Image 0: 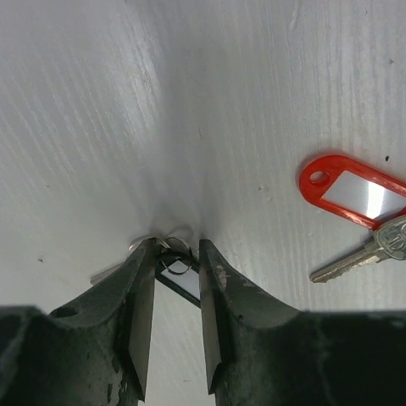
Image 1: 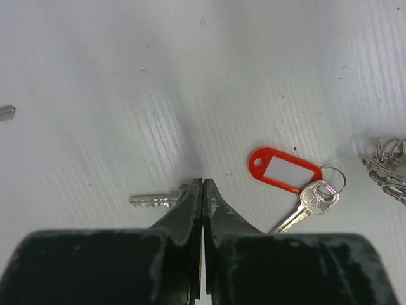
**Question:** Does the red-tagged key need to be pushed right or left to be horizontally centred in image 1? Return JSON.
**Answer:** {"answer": "left"}

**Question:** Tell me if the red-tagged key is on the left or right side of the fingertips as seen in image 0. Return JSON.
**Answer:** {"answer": "right"}

